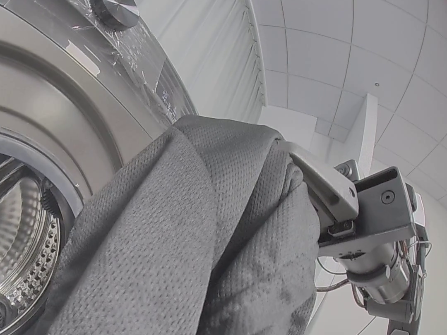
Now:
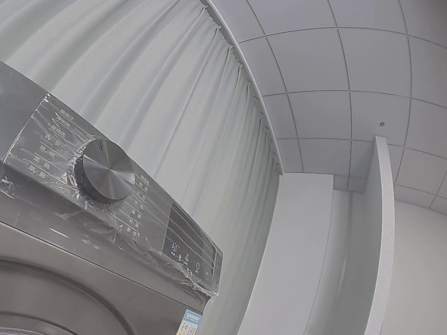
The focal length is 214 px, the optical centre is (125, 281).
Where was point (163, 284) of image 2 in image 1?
[152, 127]
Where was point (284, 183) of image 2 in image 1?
[266, 114]
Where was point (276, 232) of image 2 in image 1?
hidden
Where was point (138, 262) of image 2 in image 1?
[132, 94]
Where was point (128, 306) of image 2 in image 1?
[120, 135]
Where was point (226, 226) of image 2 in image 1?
hidden
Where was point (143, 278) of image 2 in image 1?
[135, 112]
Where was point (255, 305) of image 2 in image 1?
hidden
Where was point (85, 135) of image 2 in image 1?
out of view
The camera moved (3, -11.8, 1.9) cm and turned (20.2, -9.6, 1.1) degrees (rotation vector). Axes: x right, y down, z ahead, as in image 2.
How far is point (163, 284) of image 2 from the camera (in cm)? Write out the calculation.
In image 1: (152, 127)
Lens distortion: too large to triangulate
Depth ≈ 28.6 cm
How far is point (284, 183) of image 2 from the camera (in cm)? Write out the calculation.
In image 1: (266, 114)
Lens distortion: too large to triangulate
Depth ≈ 224.8 cm
